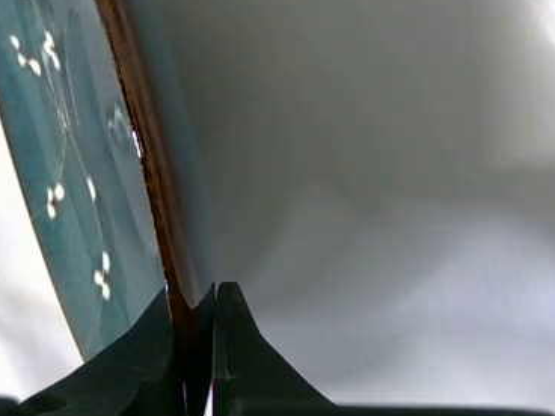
Seen from the camera, the surface at column 457, row 177 lies at a depth of 0.149 metres.
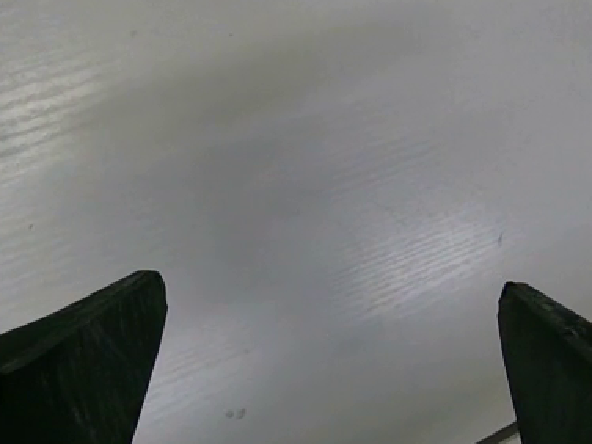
Seen from the camera, the surface at column 281, row 265 lies at a depth of 0.296 metres.
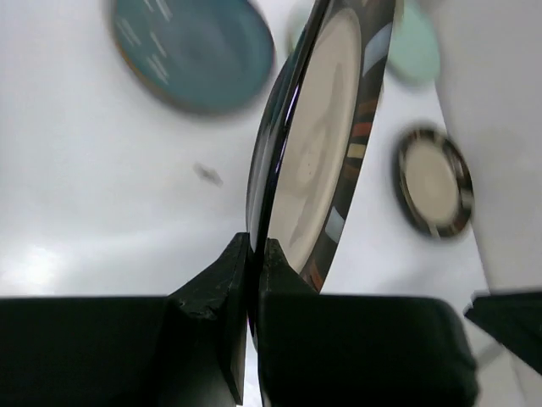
Seen from the camera, the surface at column 91, row 330 lies at a depth of 0.032 metres.
